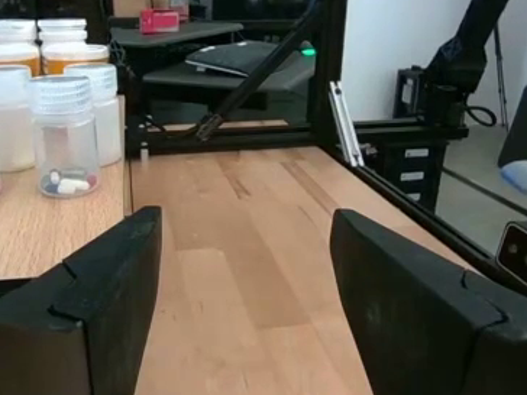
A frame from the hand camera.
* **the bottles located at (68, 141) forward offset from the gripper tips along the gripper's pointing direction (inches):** 5
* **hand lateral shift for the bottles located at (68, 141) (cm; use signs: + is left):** 8
